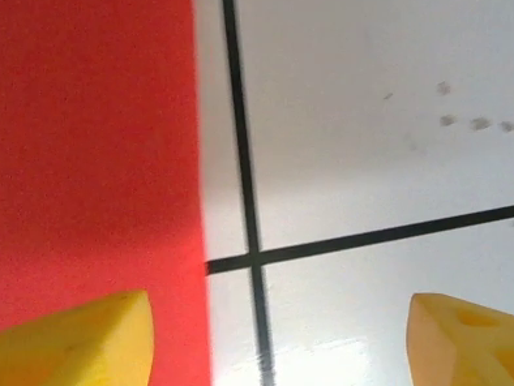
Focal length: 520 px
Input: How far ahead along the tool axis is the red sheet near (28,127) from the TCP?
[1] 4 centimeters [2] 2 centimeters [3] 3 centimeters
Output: [1] 4 centimeters
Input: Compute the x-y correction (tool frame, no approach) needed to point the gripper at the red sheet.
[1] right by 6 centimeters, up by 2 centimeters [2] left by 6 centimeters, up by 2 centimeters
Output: [2] left by 6 centimeters, up by 2 centimeters
